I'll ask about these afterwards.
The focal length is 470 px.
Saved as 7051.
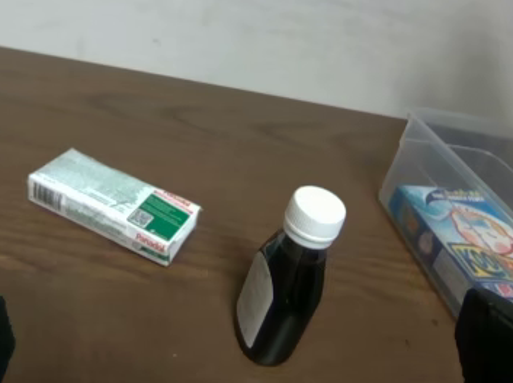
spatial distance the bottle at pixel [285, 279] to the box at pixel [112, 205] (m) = 0.14
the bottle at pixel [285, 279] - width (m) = 0.04
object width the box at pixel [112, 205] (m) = 0.05
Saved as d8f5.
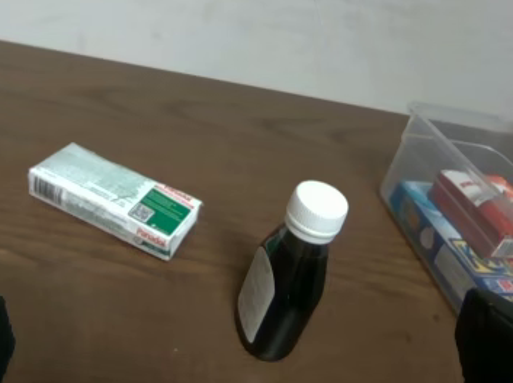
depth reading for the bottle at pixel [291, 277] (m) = 0.26
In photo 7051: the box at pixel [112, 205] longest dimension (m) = 0.12
